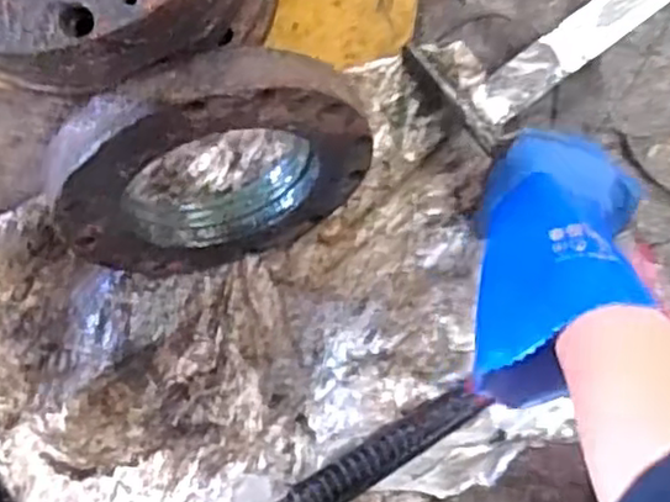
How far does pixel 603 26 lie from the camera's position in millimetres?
618

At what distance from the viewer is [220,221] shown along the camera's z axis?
58.6cm

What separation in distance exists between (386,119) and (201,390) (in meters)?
0.24

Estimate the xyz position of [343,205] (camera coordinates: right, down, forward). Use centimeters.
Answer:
(0.7, -3.4, 60.8)

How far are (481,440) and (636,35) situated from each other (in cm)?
33.7

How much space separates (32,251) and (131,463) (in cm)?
16.5

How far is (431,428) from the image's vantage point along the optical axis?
1.972ft

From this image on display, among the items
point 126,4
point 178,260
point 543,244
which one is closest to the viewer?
point 126,4

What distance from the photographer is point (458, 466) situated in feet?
2.04

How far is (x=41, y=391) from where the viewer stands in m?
0.59

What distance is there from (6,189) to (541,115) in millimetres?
406

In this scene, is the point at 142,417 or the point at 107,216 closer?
the point at 107,216

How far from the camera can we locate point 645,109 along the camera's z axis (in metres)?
0.63

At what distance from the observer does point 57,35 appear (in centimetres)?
35.8

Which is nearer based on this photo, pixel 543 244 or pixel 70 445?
pixel 543 244

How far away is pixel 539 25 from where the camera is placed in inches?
24.47

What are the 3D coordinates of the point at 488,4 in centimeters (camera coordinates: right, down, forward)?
(11.7, -18.9, 62.3)

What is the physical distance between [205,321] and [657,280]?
0.34 meters

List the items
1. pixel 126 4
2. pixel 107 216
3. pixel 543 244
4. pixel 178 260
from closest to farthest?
pixel 126 4 → pixel 543 244 → pixel 107 216 → pixel 178 260

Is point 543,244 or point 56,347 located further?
point 56,347

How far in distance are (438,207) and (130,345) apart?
0.795 feet

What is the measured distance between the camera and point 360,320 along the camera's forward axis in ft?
2.01

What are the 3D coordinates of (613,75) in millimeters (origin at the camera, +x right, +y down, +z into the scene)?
(219, -138, 631)
